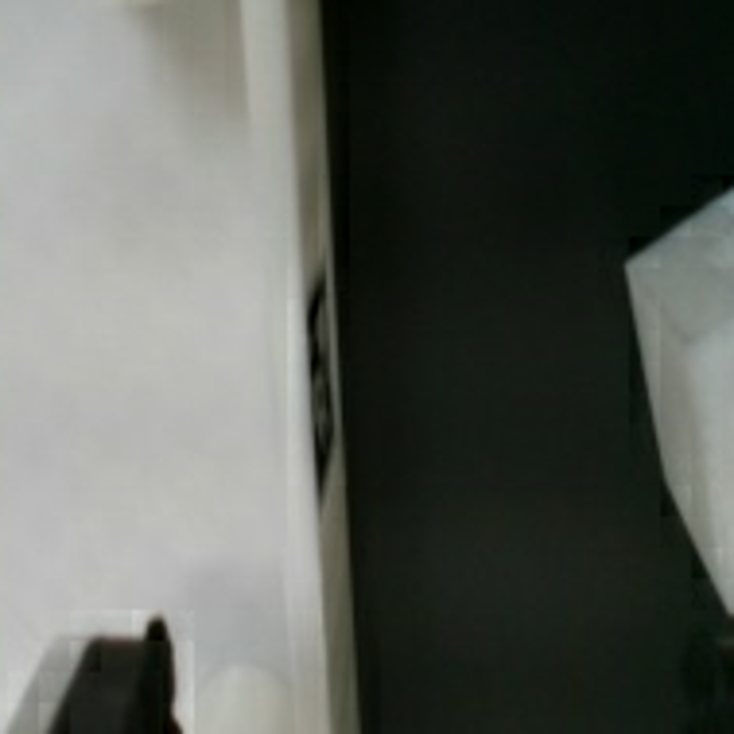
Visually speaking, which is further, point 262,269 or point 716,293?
point 262,269

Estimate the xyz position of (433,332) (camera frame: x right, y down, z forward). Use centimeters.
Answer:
(1.4, -0.4, 12.7)

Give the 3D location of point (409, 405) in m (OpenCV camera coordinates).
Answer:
(0.009, 0.005, 0.131)

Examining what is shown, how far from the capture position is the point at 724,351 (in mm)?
94

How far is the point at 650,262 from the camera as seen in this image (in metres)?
0.118

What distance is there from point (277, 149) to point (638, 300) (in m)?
0.072

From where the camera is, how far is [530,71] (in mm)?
115

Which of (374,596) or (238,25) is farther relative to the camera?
(374,596)

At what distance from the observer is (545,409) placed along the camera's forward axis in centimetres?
12.9

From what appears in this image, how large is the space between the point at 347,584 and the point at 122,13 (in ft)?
0.255

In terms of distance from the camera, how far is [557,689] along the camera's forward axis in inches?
5.62

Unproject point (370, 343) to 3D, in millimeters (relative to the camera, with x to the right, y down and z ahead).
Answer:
(1, -3, 128)

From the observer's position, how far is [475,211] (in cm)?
12.1

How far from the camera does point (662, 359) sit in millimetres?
110

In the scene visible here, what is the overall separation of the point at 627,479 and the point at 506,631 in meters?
0.033

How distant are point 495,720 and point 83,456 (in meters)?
0.100

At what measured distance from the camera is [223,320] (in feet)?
0.418

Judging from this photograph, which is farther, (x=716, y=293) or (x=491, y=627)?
(x=491, y=627)

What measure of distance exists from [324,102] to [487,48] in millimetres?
32

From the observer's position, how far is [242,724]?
0.140 metres

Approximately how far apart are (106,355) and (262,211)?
2.13 inches
